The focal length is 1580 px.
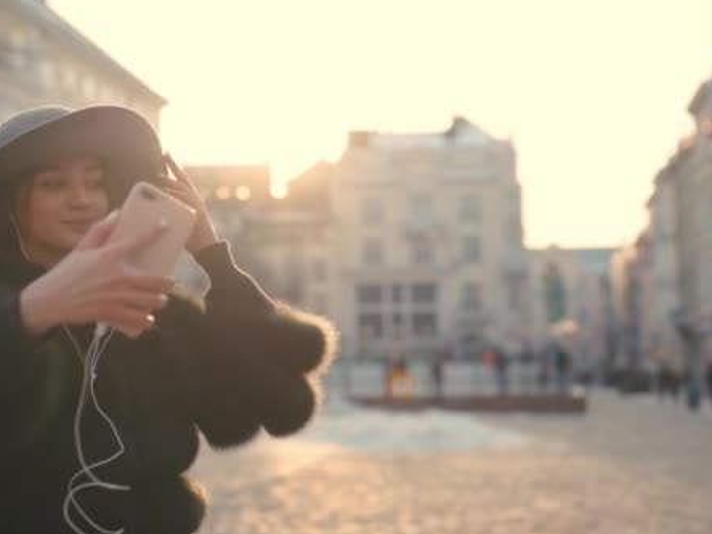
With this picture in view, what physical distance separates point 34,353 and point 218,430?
582 millimetres

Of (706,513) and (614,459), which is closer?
(706,513)

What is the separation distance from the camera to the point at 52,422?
2.91m

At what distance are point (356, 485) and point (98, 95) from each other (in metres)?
42.4

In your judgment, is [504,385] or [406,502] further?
[504,385]

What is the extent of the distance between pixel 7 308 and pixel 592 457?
18.7 m

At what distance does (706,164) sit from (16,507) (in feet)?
207

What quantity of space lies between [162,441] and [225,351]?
253mm

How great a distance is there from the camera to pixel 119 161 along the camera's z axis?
3.13 metres

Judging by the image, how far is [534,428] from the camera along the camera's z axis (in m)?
31.3

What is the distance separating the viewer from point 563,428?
31.1 meters

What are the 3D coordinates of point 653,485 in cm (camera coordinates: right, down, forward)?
(298, 219, 1584)

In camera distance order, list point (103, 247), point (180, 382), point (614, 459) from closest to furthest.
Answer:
1. point (103, 247)
2. point (180, 382)
3. point (614, 459)

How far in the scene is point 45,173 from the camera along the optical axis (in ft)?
10.2

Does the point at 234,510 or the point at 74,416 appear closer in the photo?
the point at 74,416

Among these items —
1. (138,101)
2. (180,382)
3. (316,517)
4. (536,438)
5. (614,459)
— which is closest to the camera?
(180,382)

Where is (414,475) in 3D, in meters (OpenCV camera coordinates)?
(0.66, 2.36, 17.85)

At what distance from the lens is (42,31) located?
51.0 metres

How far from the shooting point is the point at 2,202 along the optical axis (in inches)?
123

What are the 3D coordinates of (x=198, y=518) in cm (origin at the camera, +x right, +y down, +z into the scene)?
(-31, 50, 313)

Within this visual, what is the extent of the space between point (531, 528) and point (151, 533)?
8809 millimetres

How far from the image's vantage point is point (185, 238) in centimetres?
276

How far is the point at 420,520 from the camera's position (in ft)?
40.2
